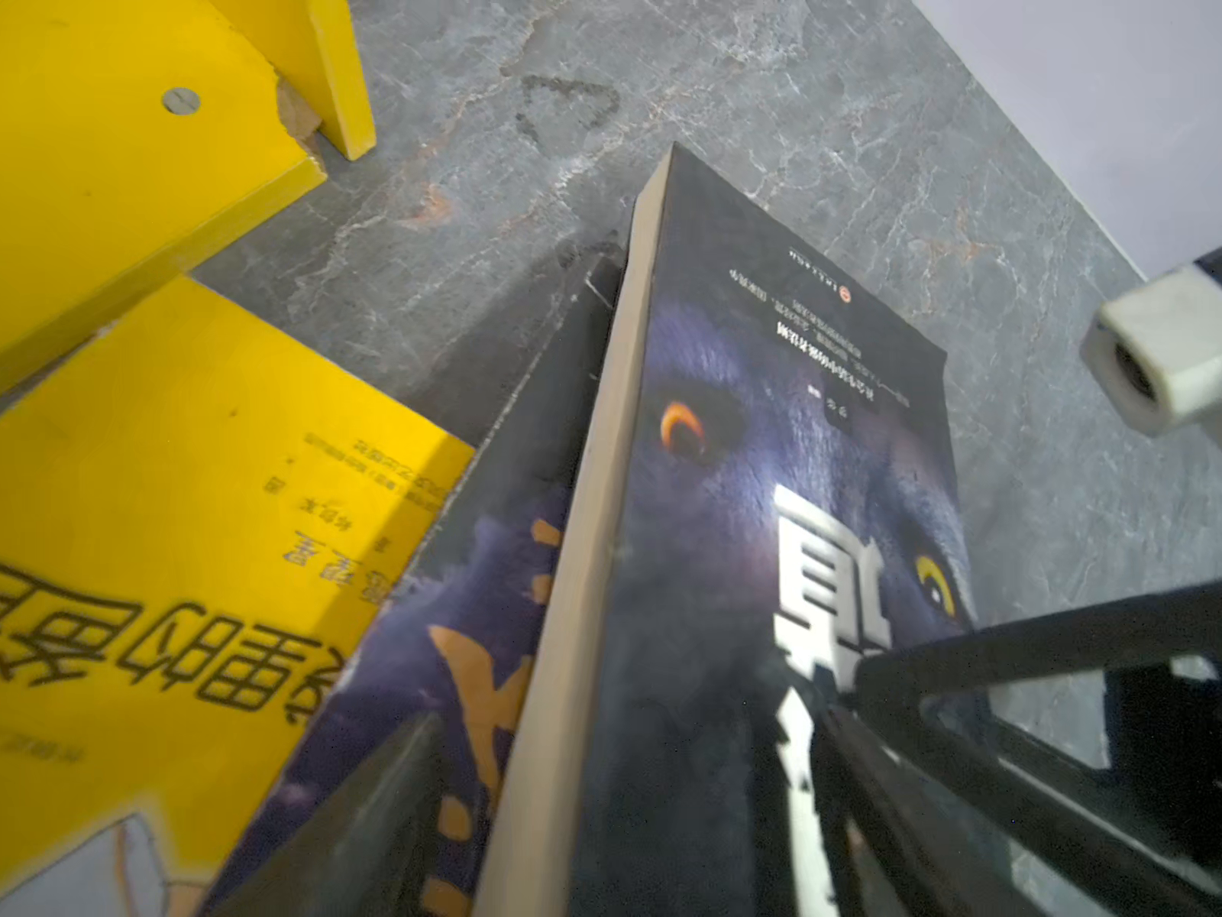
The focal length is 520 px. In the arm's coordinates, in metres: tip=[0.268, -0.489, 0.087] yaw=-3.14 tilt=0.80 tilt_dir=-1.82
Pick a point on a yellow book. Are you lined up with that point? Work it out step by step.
Yellow book: at (111, 556)
Where the gripper would land if lowered straight down: (609, 750)
Offset right in the picture ≈ -0.095 m
Offset up in the picture ≈ 0.033 m
Picture right, in the arm's axes = (cos(yaw), sin(yaw)) = (cos(-3.14), sin(-3.14)) = (-1.000, -0.002)
Picture up, in the arm's axes = (-sin(yaw), cos(yaw)) = (0.002, -1.000)
Move = offset right × picture right + offset up × picture up = -0.095 × (-1.000, -0.002) + 0.033 × (0.002, -1.000) = (0.095, -0.033) m
New position = tip + move = (0.268, -0.489) + (0.095, -0.033) = (0.363, -0.522) m
Length of the move = √(0.095² + (-0.033)²) = 0.101 m
Lined up (within 0.02 m)? 0.101 ≥ 0.02, so no
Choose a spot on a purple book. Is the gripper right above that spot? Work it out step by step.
Purple book: at (478, 620)
Where the gripper would land if lowered straight down: (609, 750)
Offset right in the picture ≈ -0.024 m
Offset up in the picture ≈ 0.022 m
Picture right, in the arm's axes = (cos(yaw), sin(yaw)) = (cos(-3.14), sin(-3.14)) = (-1.000, -0.002)
Picture up, in the arm's axes = (-sin(yaw), cos(yaw)) = (0.002, -1.000)
Move = offset right × picture right + offset up × picture up = -0.024 × (-1.000, -0.002) + 0.022 × (0.002, -1.000) = (0.024, -0.022) m
New position = tip + move = (0.268, -0.489) + (0.024, -0.022) = (0.292, -0.511) m
Length of the move = √(0.024² + (-0.022)²) = 0.033 m
Lined up (within 0.02 m)? 0.033 ≥ 0.02, so no
